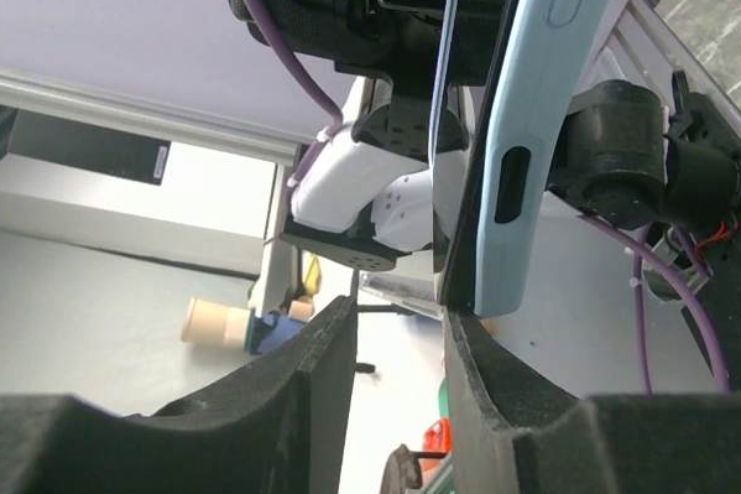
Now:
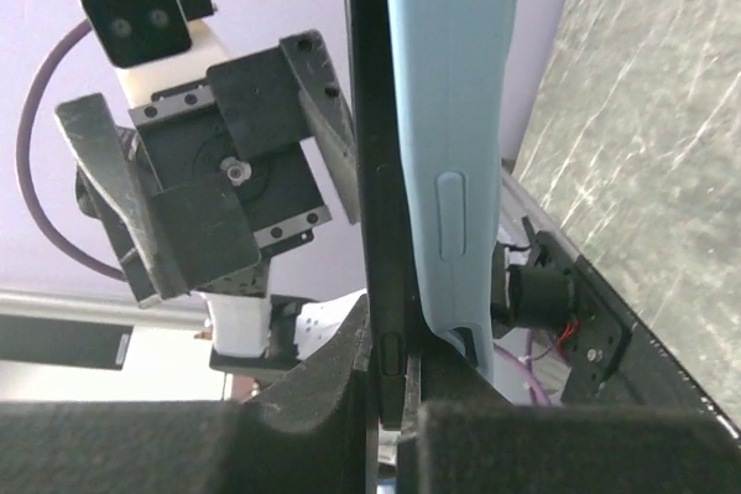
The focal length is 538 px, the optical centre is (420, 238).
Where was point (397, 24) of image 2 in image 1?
moved
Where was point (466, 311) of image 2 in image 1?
moved
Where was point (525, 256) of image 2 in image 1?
[660, 123]
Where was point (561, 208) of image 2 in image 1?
[734, 65]
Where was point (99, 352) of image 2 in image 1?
[135, 163]
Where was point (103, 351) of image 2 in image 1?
[139, 162]
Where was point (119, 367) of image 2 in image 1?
[157, 181]
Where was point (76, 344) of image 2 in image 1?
[110, 152]
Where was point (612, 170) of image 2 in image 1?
out of view
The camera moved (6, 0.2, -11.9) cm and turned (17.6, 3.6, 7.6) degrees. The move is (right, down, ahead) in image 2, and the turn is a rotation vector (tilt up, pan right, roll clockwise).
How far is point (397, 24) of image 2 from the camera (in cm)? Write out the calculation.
Same point in image 1: it moved, so can't triangulate
Estimated depth ≈ 6.4 cm
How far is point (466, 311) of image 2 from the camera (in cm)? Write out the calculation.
Same point in image 1: it moved, so can't triangulate
Estimated depth ≈ 10.0 cm
